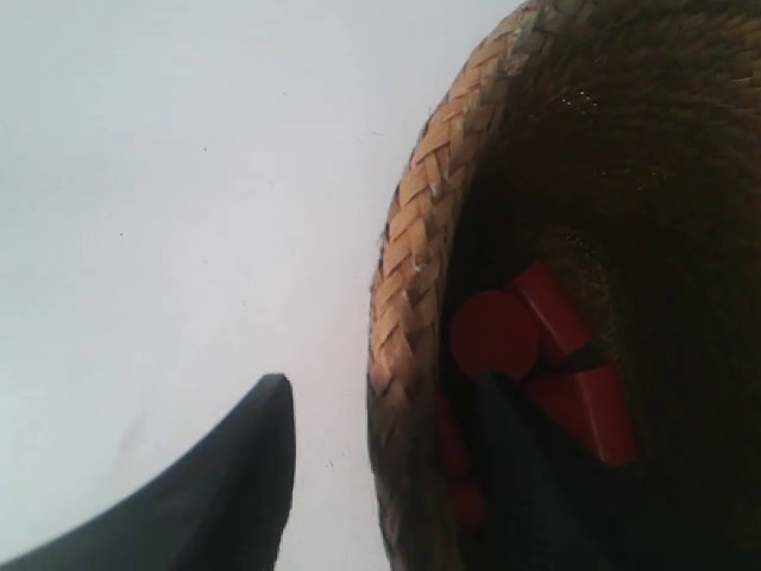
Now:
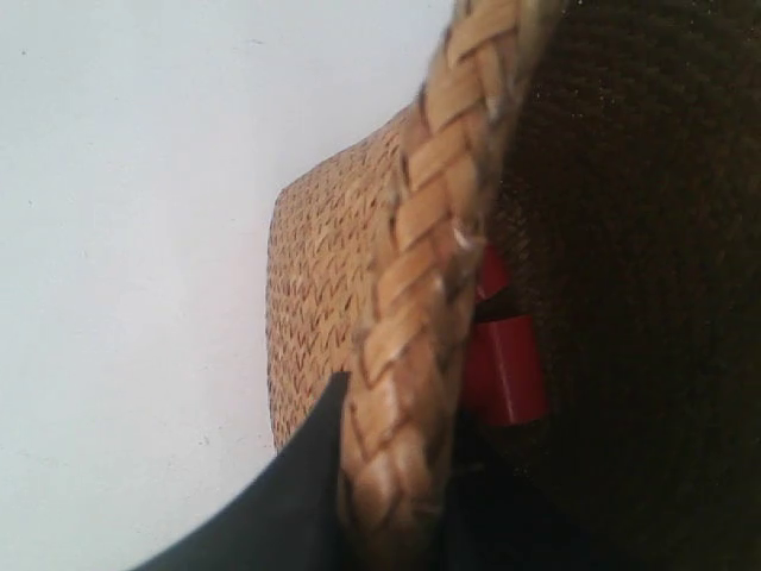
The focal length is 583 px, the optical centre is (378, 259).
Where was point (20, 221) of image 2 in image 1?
[197, 277]
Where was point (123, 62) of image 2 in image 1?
[274, 154]
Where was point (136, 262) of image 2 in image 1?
[279, 310]
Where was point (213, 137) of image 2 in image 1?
[340, 210]
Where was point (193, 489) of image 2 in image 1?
[320, 504]
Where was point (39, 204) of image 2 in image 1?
[211, 263]
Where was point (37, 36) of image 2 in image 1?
[213, 136]
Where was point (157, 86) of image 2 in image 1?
[299, 171]
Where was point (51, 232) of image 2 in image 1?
[218, 286]
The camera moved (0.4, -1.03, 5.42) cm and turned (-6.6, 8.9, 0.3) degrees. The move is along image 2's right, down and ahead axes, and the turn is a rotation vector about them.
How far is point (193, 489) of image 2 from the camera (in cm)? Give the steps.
Match in image 1: (320, 504)
Lens distortion: small
With the camera's turn undone = (320, 504) rotated by (6.6, -8.9, -0.3) degrees = (232, 434)
Parallax in y = 434 - 489 = -55 px
Pixels from centre = 434 - 259 = 175 px
Depth = (focal length × move down - pixels from centre × move ahead) / parallax = (583 × (-1.03) - 175 × 5.42) / (-55) = (-600.49 - 948.5) / (-55) = -1548.99 / (-55) = 28.2 cm
